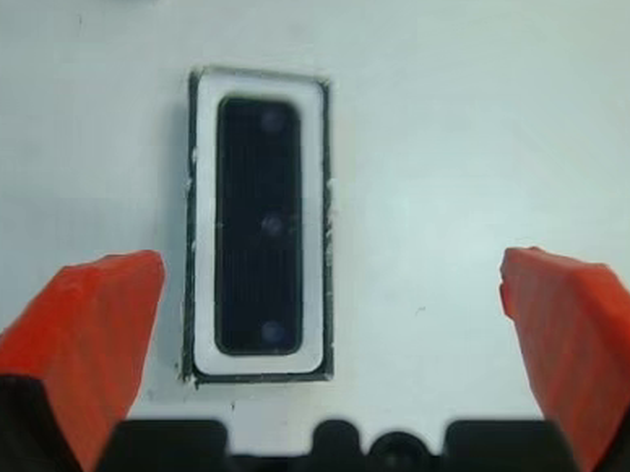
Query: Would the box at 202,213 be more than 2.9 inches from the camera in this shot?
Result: Yes
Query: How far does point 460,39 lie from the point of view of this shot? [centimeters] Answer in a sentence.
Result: The estimated depth of point 460,39 from the camera is 22.6 centimeters.
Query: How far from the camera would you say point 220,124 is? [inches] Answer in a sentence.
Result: Relative to the camera, point 220,124 sits at a depth of 6.8 inches.
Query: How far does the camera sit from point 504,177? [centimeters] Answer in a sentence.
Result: Point 504,177 is at a depth of 21.5 centimeters.
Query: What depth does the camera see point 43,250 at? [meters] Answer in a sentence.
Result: Point 43,250 lies at roughly 0.171 meters from the camera.
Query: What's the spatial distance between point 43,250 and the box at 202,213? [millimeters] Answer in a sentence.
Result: A straight line from point 43,250 to the box at 202,213 would be 58 millimeters long.
